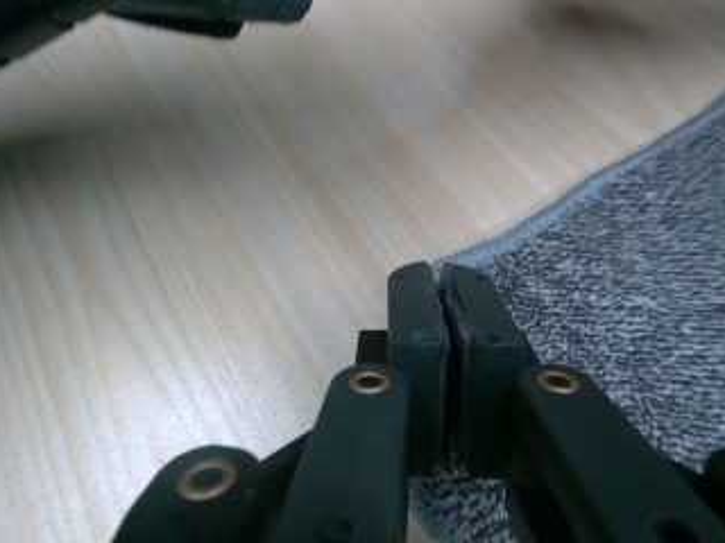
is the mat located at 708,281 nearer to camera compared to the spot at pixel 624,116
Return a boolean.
true
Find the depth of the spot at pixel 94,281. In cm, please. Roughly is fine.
13 centimeters
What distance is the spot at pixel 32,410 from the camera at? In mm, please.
116 millimeters
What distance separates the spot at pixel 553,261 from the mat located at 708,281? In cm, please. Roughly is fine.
4 centimeters
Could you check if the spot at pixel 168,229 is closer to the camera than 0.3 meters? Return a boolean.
true
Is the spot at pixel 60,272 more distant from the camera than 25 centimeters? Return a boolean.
false
